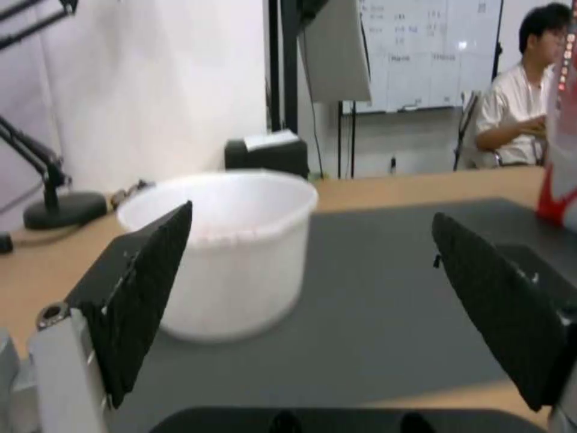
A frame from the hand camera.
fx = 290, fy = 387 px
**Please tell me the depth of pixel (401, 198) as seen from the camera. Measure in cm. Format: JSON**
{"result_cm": 66.7}

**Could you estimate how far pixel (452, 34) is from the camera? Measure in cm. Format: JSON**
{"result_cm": 281.0}

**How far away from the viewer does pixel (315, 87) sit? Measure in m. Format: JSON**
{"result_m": 2.008}

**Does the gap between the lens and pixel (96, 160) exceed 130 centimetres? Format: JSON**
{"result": false}

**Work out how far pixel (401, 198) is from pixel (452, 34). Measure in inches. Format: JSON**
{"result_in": 112.0}

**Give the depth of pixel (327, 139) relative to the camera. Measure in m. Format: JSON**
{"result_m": 3.022}

